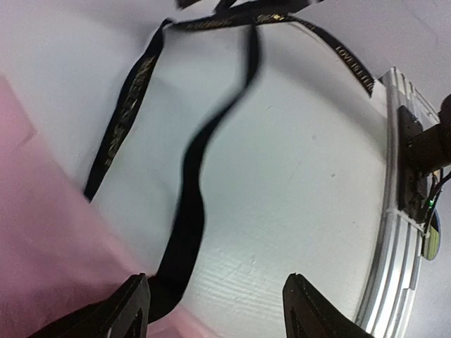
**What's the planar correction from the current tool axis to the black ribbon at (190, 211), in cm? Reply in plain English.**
Aligning the claw with the black ribbon at (190, 211) in the gripper frame takes 2.4 cm to the left and 2.7 cm down.

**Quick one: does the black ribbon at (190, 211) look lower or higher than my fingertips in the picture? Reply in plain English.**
In the picture, the black ribbon at (190, 211) appears higher than the fingertips.

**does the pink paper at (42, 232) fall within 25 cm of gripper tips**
yes

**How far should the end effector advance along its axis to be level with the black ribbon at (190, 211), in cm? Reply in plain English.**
Measured along the approach axis, the fingertips are short of the black ribbon at (190, 211) by 9.0 cm.

